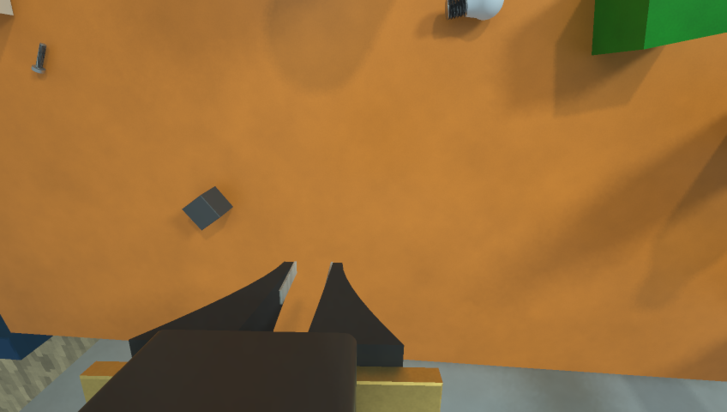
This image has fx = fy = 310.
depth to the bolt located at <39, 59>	23.7cm.
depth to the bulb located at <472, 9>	19.1cm.
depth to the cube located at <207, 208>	25.3cm.
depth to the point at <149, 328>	34.4cm.
